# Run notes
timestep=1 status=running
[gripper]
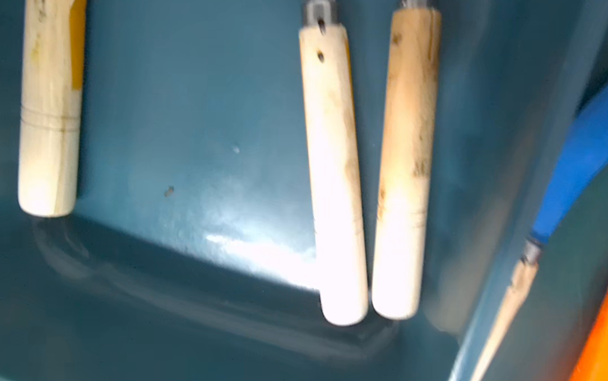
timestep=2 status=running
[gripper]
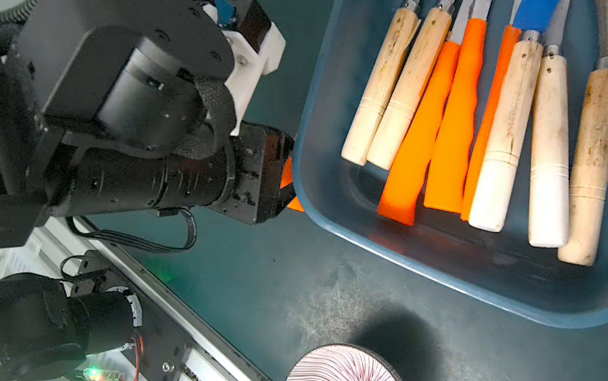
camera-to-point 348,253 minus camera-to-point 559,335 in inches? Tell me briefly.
Seen from the camera, point 348,253 lies further off than point 559,335 by about 3.5 in.
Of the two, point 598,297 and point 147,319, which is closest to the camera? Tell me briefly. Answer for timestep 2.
For point 598,297 versus point 147,319, closer to the camera is point 598,297.
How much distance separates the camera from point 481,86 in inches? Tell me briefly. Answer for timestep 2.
In camera coordinates, point 481,86 has a depth of 12.1 in.
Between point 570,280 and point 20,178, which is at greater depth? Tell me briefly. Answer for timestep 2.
Between point 570,280 and point 20,178, the greater distance from the camera belongs to point 570,280.
